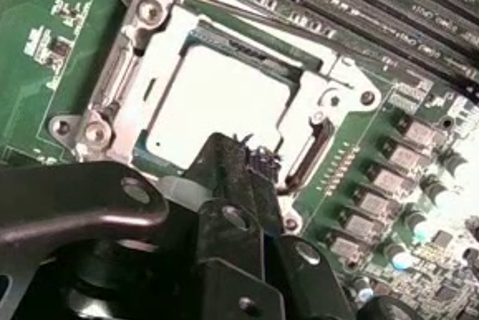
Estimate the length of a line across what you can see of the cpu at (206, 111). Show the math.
Actual size ≈ 4.2 cm
Edges: (166, 93), (274, 143)
Size in pixels = √((274 − 166)² + (143 − 93)²) = 119 px
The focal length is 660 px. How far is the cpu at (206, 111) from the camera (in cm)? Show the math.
Distance = focal length × actual size ÷ size in pixels = 660 × 4.2 ÷ 119 = 23.3 cm
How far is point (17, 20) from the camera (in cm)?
21.9
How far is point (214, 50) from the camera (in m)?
0.218
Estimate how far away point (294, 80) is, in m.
0.226
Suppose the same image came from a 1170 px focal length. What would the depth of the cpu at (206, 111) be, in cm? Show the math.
Distance = focal length × actual size ÷ size in pixels = 1170 × 4.2 ÷ 119 = 41.3 cm
